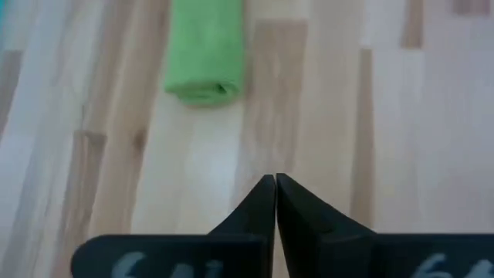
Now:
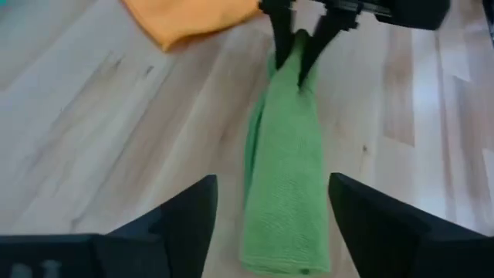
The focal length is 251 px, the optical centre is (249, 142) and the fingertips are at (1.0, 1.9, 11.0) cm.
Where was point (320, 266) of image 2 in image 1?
[230, 80]
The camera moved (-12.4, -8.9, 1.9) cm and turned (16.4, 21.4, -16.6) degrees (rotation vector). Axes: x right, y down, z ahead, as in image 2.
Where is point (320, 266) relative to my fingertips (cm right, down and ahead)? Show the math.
Same point in image 1: (230, 80)
Lens distortion: small
Corrected for the turn = (230, 80) rotated by (-16.4, -21.4, 16.6) degrees = (141, 133)
Parallax in x = 141 - 320 = -179 px
Pixels from centre = 141 - 249 = -108 px
Depth = (focal length * move right - pixels from centre * move ahead) / parallax = (251 * (-12.4) - (-108) * 1.9) / (-179) = (-3112.4 - (-205.2)) / (-179) = -2907.2 / (-179) = 16.2 cm
Right of the camera ≈ 4.7 cm
Down from the camera ≈ 8.1 cm
Offset = (right, down, depth) - fingertips = (4.7, 8.1, 16.2) - (1.0, 1.9, 11.0) = (3.7, 6.2, 5.2) cm
Is that point where the fingertips would close? no
